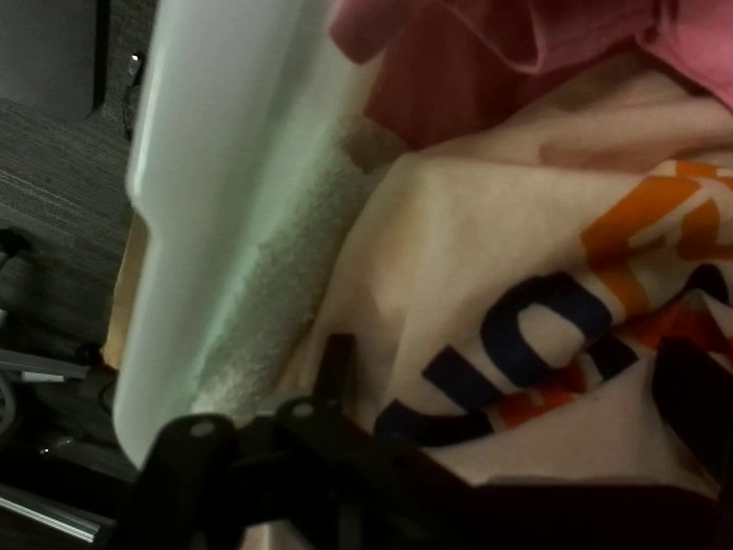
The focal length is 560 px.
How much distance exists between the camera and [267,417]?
0.398 feet

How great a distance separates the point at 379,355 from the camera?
150 millimetres

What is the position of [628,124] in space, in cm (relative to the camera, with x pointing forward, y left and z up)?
(13.5, -6.5, 3.7)

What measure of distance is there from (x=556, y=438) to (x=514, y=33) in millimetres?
98

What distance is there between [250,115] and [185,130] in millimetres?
11

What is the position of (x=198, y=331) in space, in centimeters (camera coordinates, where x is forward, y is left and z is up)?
(12.8, 3.7, -1.3)

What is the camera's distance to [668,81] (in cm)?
13.6

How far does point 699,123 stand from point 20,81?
379 millimetres

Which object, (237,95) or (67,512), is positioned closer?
(237,95)

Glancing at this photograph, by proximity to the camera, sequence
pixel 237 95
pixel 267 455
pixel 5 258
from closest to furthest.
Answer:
1. pixel 237 95
2. pixel 267 455
3. pixel 5 258

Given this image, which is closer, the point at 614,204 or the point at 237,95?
the point at 237,95

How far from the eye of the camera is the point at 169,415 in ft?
0.463

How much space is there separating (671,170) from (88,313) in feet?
5.971

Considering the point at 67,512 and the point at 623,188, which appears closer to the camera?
the point at 623,188

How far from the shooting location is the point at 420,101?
0.565 ft

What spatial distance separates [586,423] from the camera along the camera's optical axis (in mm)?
140

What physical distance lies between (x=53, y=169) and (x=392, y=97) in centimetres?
147.7

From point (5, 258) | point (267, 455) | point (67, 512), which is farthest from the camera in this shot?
point (67, 512)

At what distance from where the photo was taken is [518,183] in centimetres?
13.5

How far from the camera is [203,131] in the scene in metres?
0.093

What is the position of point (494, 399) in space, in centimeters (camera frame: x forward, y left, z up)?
(14.0, -3.2, -3.1)

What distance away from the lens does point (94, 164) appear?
1.398 m
